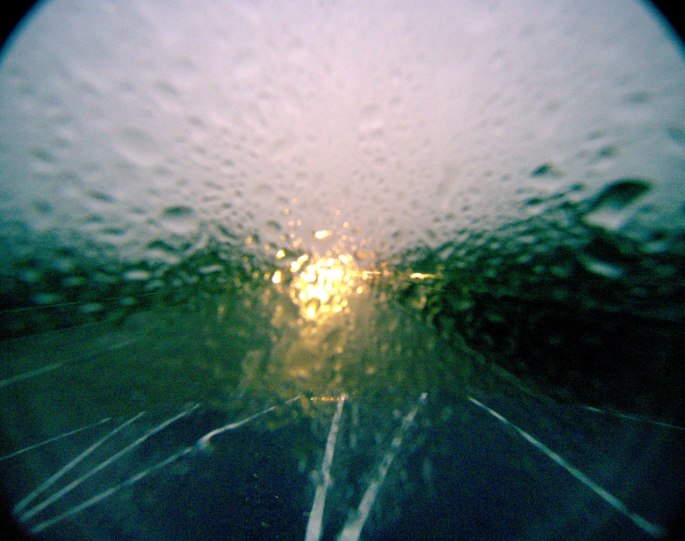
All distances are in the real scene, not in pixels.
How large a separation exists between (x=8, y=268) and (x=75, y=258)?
7976 mm

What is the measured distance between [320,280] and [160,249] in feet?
56.3

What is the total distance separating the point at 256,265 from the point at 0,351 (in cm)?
3718

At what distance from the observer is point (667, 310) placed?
2.57 meters

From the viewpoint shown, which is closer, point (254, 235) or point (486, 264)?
point (254, 235)

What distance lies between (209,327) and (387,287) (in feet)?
47.5

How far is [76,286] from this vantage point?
148ft

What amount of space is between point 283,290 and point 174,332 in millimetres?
14987

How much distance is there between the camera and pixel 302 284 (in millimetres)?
31389

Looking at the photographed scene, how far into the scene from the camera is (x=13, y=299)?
3465 centimetres

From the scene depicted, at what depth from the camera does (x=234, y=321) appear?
336 inches

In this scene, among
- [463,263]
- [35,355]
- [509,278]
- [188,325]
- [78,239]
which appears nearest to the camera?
[35,355]

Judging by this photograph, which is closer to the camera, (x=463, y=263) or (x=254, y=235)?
(x=254, y=235)

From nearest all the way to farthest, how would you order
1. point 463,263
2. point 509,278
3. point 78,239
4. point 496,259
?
point 509,278 → point 496,259 → point 463,263 → point 78,239

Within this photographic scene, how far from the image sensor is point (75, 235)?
49325mm

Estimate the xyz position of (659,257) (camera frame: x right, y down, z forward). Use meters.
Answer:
(20.80, -1.01, 15.87)

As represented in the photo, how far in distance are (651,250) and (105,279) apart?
85587 millimetres

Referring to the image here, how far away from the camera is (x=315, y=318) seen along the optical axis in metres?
8.46

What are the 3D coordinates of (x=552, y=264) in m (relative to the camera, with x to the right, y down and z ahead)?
(20.55, -0.86, 23.66)

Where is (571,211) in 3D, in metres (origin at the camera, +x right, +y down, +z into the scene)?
(22.71, -6.10, 23.96)

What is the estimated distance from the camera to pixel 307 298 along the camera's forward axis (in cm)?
1428

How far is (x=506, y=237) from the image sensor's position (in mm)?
29024

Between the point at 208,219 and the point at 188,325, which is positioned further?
the point at 208,219
